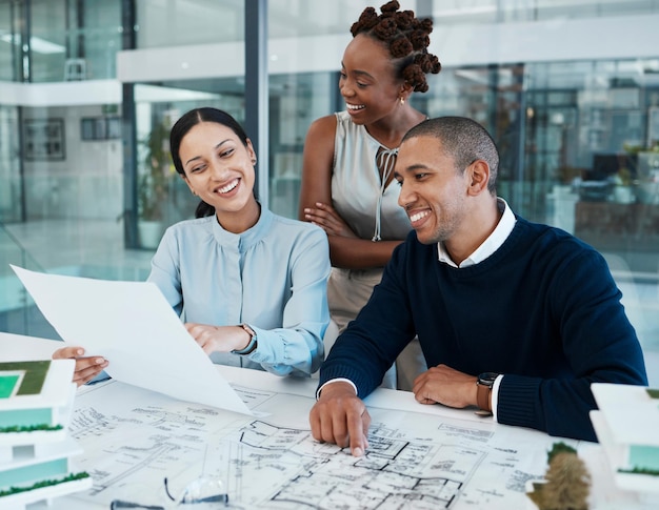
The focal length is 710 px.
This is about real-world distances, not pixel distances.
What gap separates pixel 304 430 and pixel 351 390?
0.16 metres

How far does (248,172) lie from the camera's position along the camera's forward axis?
6.72 feet

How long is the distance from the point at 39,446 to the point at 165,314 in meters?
0.34

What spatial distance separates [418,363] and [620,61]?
223cm

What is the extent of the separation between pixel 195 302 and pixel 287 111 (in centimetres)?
236

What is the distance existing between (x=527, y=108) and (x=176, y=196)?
89.5 inches

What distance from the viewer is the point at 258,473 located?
1210 mm

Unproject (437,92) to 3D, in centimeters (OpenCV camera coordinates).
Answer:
(61, -93, 404)

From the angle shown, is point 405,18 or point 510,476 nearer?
point 510,476

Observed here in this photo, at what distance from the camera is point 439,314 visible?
6.07 ft

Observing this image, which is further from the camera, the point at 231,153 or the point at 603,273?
the point at 231,153

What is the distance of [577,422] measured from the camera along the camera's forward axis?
1.38 m

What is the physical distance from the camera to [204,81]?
4340 mm

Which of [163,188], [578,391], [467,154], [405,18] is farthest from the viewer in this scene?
[163,188]

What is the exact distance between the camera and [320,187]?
245cm

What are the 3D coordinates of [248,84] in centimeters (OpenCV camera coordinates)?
(-43, -91, 378)

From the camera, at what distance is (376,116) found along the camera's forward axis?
230 centimetres

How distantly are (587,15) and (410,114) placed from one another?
1.83 meters

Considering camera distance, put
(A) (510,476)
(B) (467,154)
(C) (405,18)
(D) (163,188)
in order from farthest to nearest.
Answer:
(D) (163,188), (C) (405,18), (B) (467,154), (A) (510,476)

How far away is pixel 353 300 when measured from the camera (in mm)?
2508

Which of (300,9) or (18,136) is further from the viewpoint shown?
(18,136)

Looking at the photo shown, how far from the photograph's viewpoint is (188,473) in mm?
1212

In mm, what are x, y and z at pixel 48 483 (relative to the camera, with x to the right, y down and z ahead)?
(-402, 327, 1017)
